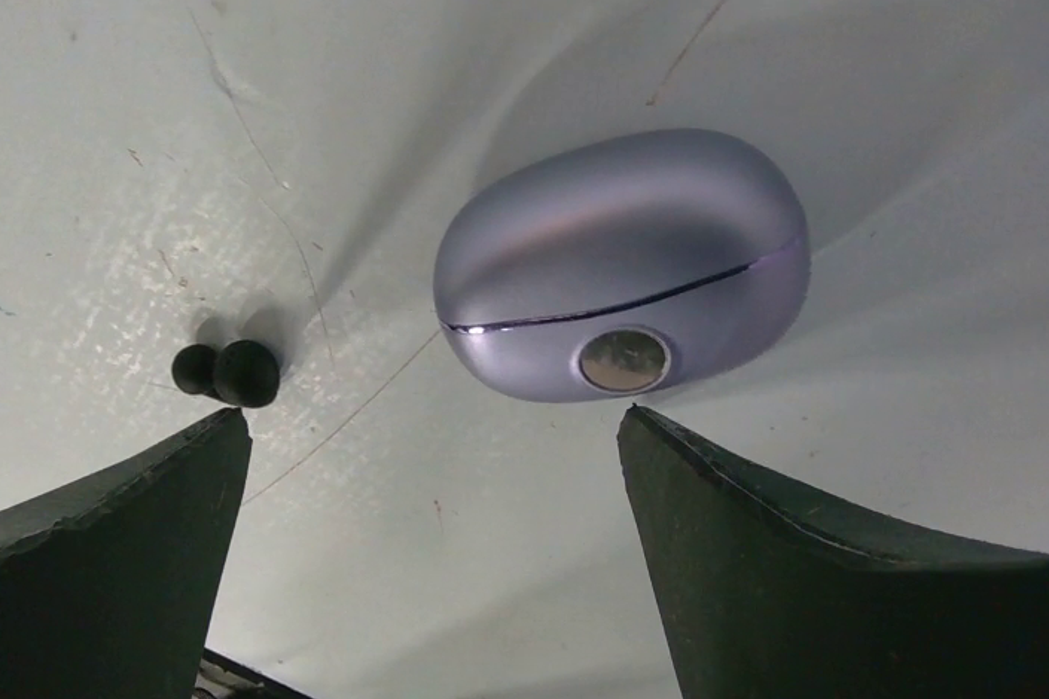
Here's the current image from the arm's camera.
Q: Quick check: width of the closed lavender charging case, in metres?
A: 0.06
Q: Before I pick it up, is the small round metallic disc wider than 0.03 m? Yes or no?
A: no
Q: Which of the closed lavender charging case and the black earbud is at the front, depth-wise?
A: closed lavender charging case
